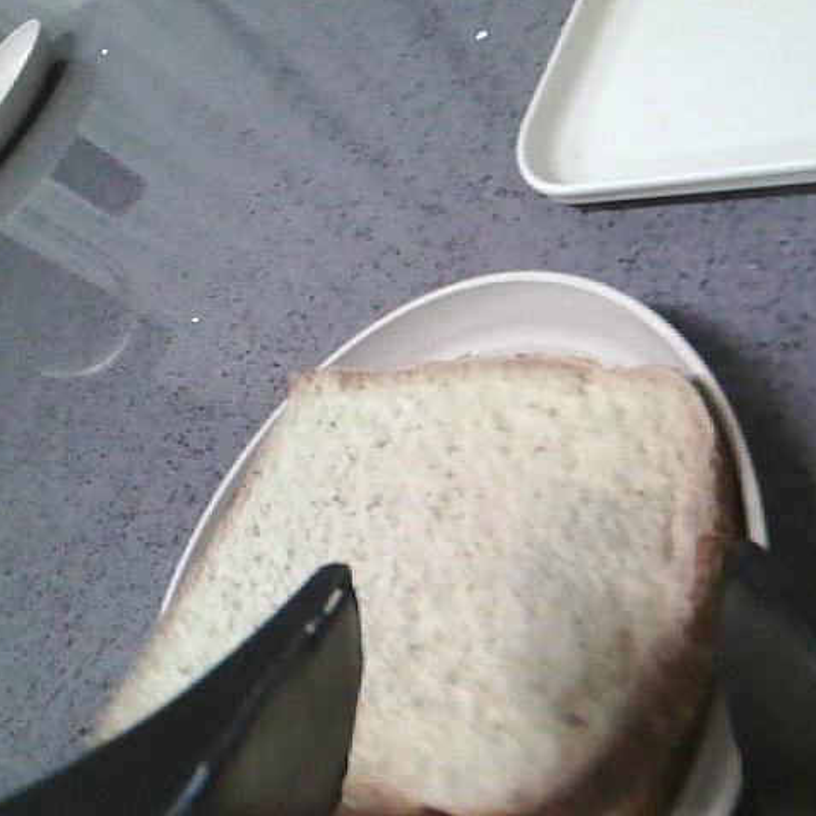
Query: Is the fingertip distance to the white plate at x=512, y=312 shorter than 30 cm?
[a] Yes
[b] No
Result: [a]
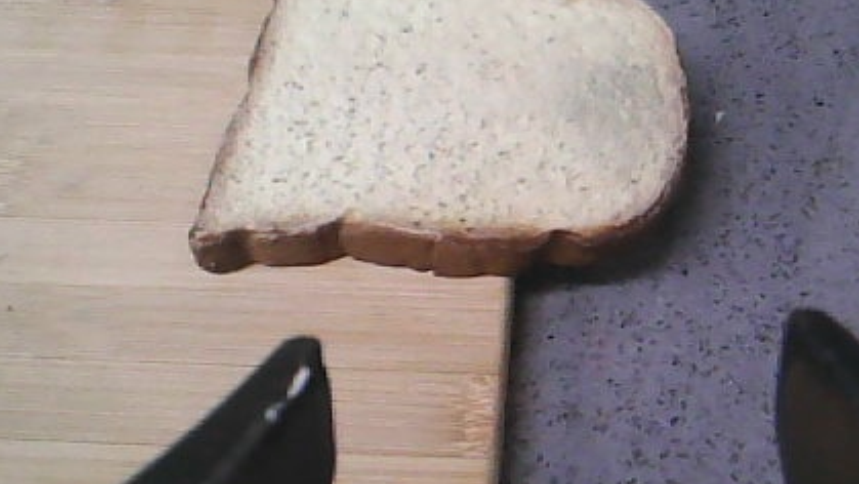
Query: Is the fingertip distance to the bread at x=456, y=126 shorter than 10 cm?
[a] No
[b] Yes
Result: [a]
